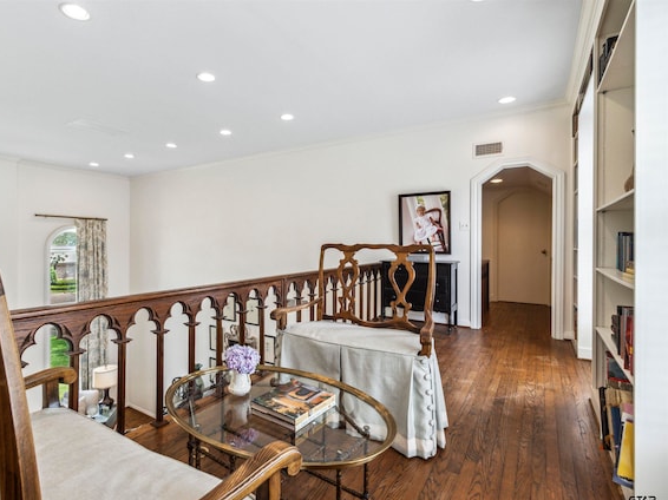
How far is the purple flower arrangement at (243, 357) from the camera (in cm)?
155.8
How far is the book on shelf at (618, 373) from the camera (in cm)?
183.3
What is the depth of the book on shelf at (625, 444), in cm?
142.2
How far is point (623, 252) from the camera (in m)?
1.755
